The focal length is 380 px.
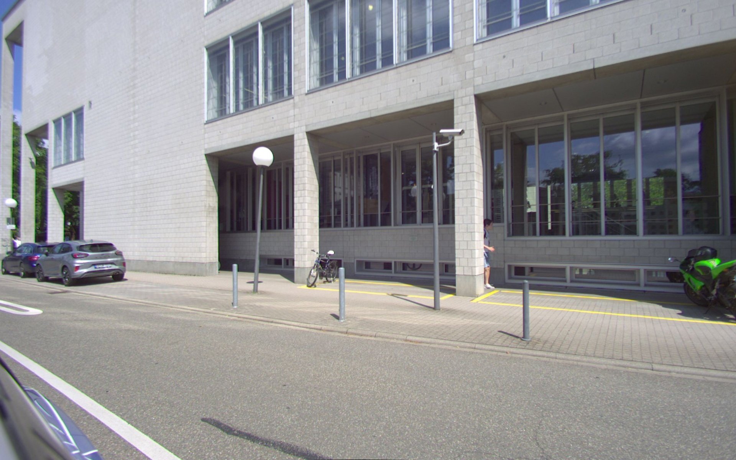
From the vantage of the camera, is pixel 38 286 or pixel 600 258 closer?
pixel 600 258

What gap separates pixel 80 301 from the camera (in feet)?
34.0

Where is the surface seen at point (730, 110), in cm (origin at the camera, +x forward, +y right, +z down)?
(849, 817, -256)

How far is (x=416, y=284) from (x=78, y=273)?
11343 mm

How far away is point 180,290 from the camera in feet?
39.4

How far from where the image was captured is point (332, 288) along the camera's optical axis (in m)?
11.5

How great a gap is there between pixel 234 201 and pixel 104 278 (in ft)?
32.7

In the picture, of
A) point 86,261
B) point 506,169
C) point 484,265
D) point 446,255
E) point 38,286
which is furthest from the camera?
point 38,286

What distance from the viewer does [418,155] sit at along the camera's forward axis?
1614 cm

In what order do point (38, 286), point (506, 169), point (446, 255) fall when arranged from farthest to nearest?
point (38, 286), point (446, 255), point (506, 169)

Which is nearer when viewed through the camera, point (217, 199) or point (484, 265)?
point (484, 265)

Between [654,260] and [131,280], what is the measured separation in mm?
17701

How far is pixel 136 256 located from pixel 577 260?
1803 centimetres

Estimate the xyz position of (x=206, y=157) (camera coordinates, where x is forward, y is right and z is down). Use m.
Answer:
(15.19, -6.18, -2.75)

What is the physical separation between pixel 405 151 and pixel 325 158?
11.3ft

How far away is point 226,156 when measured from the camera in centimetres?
1518

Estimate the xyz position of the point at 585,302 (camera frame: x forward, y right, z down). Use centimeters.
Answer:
(820, 478, 154)

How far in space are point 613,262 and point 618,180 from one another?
1436 cm

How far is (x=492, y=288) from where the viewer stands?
1026cm

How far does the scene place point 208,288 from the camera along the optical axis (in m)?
12.3

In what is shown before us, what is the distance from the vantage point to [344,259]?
14.3m

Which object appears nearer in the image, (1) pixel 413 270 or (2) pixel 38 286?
(1) pixel 413 270

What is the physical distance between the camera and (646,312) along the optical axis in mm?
7055
